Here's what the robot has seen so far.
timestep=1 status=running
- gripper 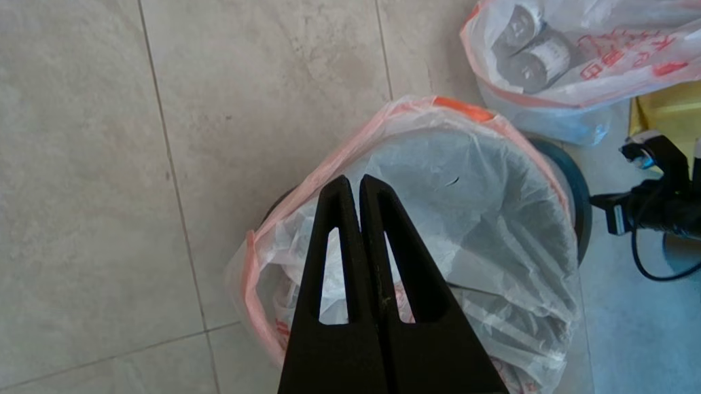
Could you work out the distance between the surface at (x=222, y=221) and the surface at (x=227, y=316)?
Around 11.9 cm.
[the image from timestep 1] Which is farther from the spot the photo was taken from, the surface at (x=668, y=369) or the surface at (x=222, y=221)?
The surface at (x=668, y=369).
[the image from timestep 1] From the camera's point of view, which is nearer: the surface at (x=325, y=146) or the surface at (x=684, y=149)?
The surface at (x=325, y=146).
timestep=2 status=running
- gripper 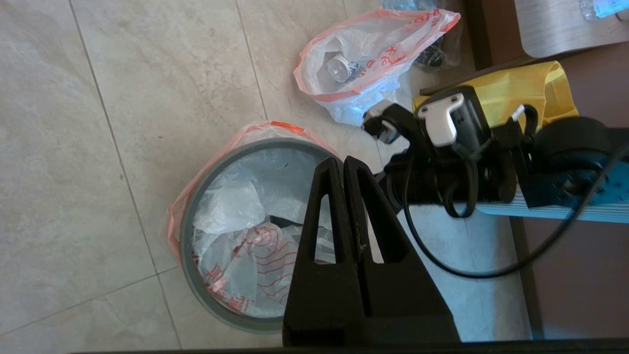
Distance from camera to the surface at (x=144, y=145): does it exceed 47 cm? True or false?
True.
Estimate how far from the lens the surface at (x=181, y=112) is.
Around 64.8 cm.
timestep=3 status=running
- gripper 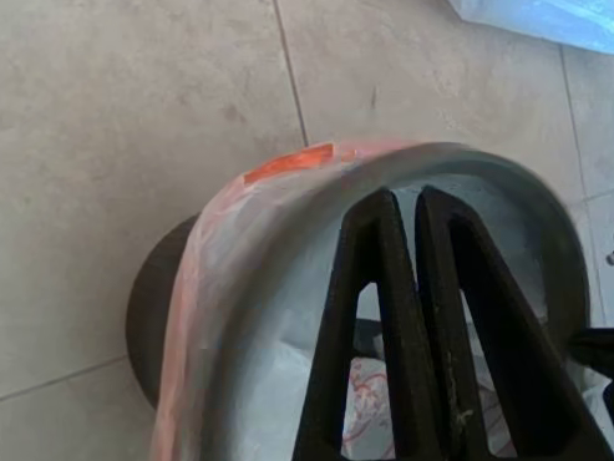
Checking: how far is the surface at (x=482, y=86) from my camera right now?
Around 77.3 cm.
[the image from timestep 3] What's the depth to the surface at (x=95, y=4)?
Around 62.8 cm.
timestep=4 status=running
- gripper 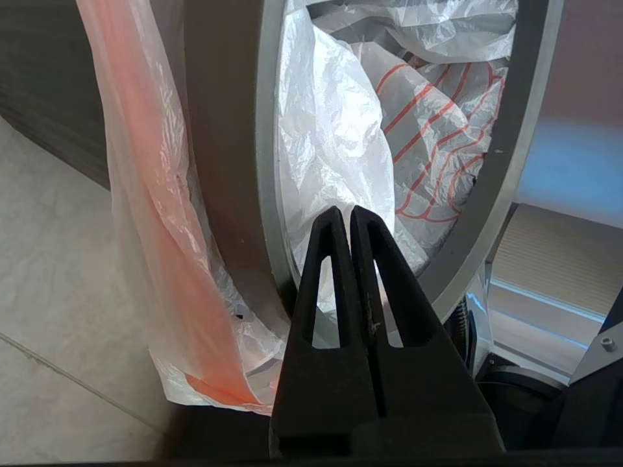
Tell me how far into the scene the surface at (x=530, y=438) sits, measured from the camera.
Around 36.5 cm.
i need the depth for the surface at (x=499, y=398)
Around 40.7 cm.
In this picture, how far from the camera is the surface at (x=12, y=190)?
Around 30.6 cm.
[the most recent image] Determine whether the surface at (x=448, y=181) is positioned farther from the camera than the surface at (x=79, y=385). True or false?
False.
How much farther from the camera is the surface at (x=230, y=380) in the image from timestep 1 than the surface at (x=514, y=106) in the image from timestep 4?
29.1 cm.
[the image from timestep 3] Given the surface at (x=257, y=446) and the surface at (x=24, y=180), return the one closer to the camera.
The surface at (x=257, y=446).
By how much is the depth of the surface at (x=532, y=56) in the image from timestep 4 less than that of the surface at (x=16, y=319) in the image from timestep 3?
36.9 cm.
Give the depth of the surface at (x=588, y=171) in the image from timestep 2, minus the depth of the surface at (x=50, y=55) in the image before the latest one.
-36.7 cm.
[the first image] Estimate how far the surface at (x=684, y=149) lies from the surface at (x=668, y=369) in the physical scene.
Around 41.1 cm.
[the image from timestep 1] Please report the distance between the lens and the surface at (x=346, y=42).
Around 61.0 cm.
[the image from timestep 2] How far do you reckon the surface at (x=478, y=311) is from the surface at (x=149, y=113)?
Around 115.0 cm.
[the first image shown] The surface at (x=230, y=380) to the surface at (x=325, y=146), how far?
Around 32.5 cm.
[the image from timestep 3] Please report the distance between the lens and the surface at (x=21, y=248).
Around 61.0 cm.
